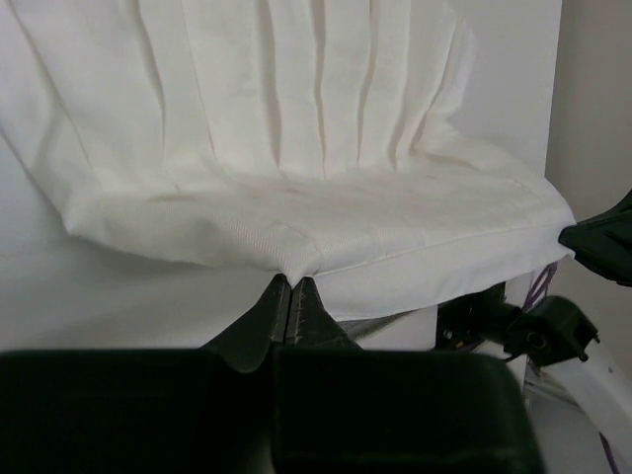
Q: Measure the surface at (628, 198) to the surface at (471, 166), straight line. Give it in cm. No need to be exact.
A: 14cm
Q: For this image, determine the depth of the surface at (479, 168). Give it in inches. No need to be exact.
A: 14in
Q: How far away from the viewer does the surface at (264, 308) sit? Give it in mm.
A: 107mm
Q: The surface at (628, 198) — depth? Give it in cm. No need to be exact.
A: 34cm
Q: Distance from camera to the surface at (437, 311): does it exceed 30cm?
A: yes
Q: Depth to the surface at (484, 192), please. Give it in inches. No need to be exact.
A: 13in
